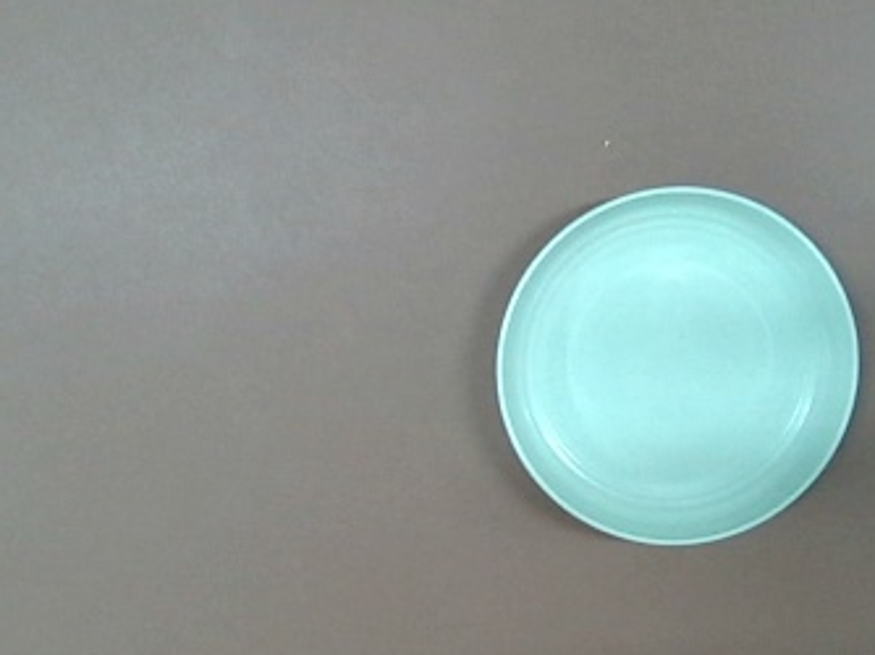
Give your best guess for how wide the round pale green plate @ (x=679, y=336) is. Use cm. 18.4
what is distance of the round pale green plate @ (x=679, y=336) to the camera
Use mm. 536
